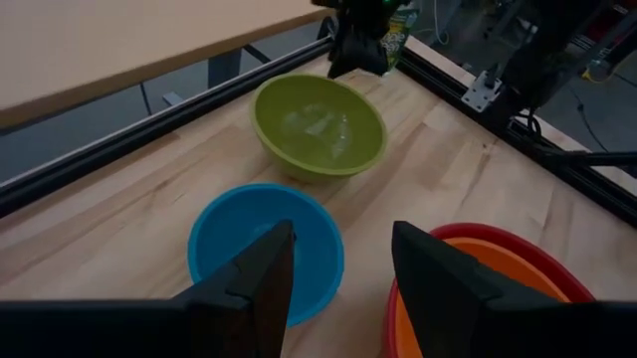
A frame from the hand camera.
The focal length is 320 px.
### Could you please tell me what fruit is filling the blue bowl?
None, the blue bowl is empty.

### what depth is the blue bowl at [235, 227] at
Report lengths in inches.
14.2

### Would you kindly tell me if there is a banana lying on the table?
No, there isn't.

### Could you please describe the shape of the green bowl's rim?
The green bowl's rim is round.

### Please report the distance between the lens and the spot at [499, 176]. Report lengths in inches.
24.7

